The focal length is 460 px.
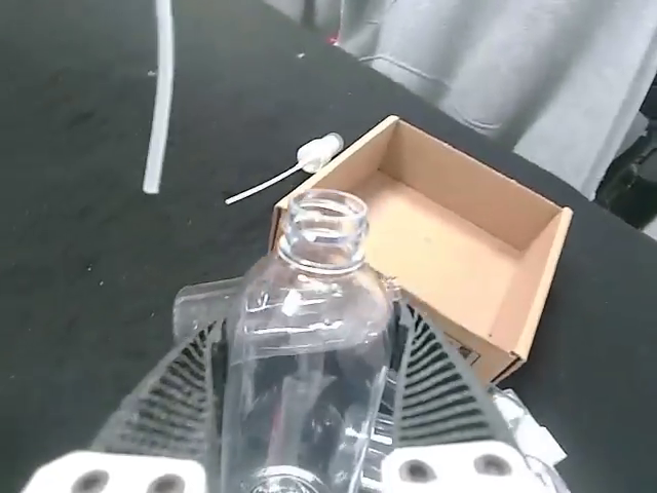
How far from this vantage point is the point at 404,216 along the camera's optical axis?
35.1 cm

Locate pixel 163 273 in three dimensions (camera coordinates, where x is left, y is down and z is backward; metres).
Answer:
(0.091, 0.019, -0.270)

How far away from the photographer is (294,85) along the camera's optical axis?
0.430m

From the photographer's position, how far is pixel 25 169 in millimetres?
293

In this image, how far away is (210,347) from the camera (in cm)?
11.1

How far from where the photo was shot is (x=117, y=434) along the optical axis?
8.2cm

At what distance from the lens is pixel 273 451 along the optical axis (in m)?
0.122

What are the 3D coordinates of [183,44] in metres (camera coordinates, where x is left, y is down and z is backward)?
(0.127, -0.180, -0.430)

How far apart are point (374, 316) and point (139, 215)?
221mm

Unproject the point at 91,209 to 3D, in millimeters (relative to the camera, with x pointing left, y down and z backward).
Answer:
(141, -20, -286)

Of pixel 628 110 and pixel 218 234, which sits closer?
pixel 218 234

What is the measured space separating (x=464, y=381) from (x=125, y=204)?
257mm

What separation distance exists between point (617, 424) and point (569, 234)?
0.160 metres

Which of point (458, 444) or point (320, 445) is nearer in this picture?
point (458, 444)

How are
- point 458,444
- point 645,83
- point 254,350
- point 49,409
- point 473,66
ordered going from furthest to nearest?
point 473,66
point 645,83
point 49,409
point 254,350
point 458,444

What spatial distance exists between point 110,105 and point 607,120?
1.700 feet

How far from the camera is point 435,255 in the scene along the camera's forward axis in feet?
1.094

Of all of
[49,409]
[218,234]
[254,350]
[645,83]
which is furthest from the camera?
[645,83]

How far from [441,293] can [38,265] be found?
0.793ft

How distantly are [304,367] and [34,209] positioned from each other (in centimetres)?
23.9

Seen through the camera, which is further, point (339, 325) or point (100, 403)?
point (100, 403)

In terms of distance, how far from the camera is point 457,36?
591 mm

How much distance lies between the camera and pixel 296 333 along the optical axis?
11.1cm
